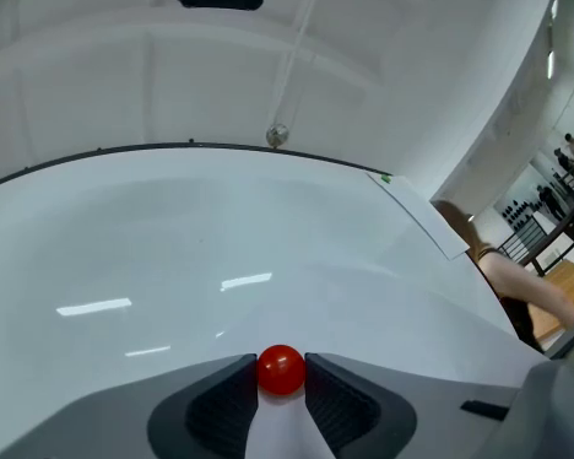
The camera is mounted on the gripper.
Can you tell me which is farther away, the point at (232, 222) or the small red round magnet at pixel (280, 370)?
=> the point at (232, 222)
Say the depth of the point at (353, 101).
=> 177 centimetres
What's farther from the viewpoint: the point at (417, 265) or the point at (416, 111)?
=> the point at (416, 111)
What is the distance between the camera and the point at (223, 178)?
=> 23 centimetres
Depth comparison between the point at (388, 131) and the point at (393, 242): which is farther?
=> the point at (388, 131)
